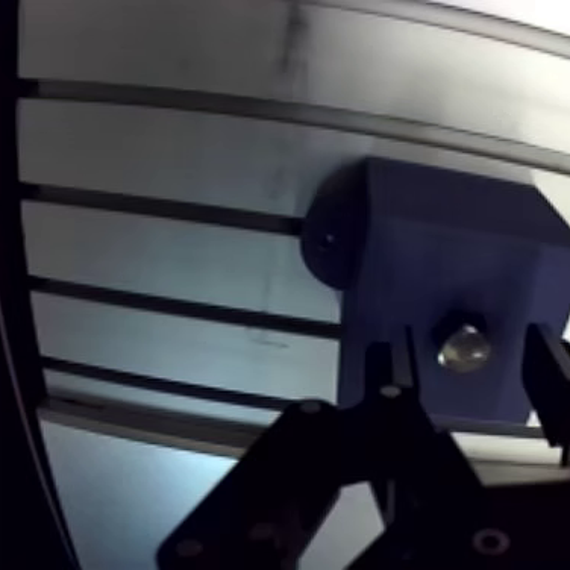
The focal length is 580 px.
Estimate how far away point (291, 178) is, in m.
0.24
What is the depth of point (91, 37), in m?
0.21
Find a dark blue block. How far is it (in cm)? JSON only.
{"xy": [472, 250], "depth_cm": 17.8}
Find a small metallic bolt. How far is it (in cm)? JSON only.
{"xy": [466, 349], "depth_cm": 18.6}
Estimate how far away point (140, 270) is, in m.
0.26
